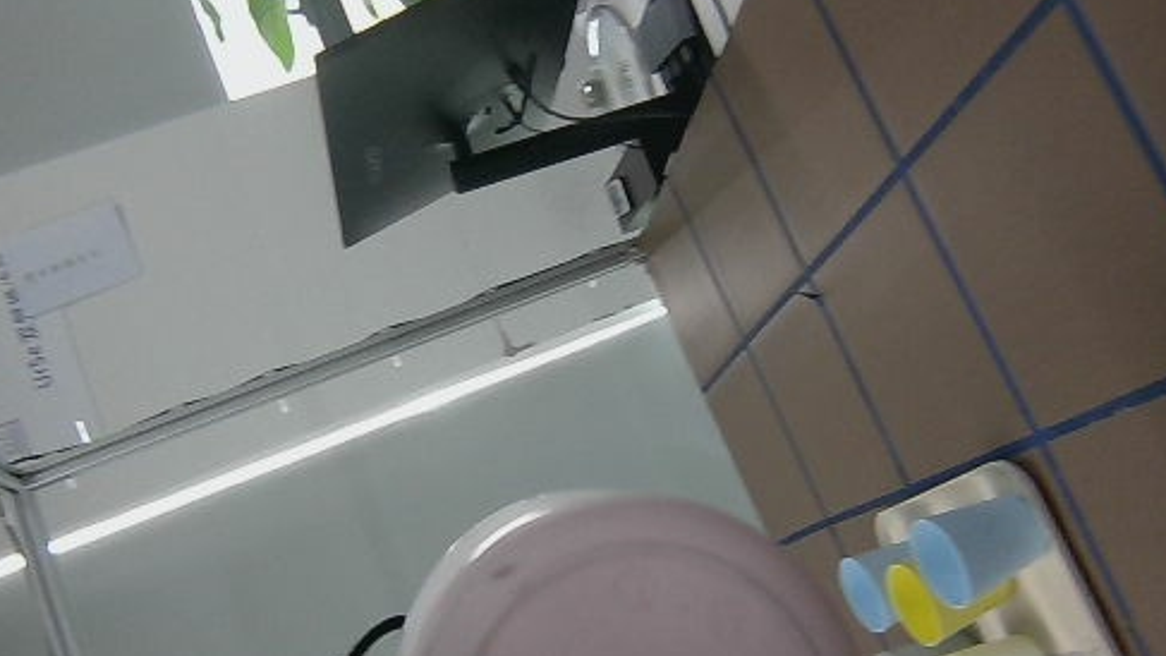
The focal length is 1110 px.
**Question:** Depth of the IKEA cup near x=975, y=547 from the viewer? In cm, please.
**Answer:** 86.3

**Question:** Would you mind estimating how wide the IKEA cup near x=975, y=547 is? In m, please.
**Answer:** 0.065

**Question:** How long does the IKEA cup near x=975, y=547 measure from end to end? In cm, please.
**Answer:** 10.2

